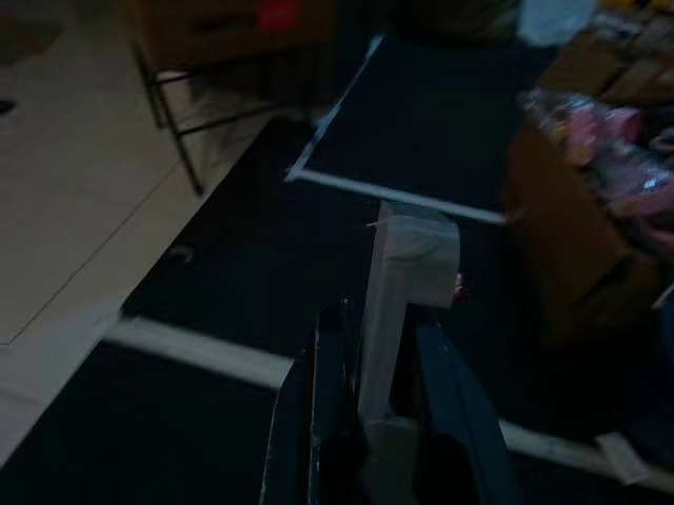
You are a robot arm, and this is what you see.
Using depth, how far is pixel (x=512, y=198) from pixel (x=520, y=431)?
approx. 0.55 m
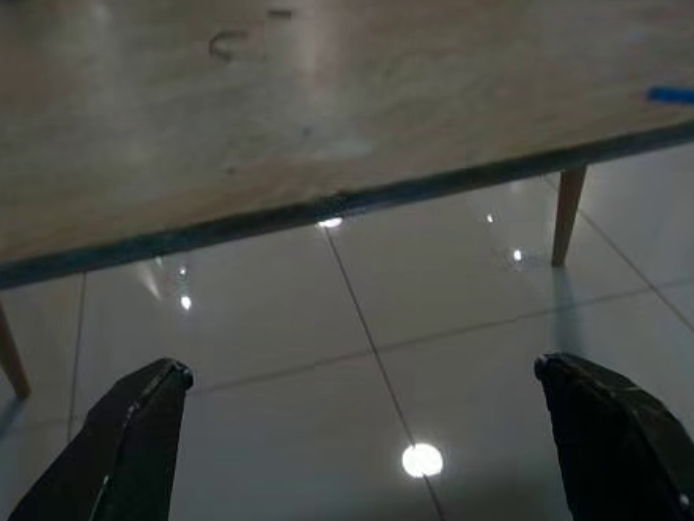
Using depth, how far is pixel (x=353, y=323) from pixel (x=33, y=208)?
approx. 0.89 m
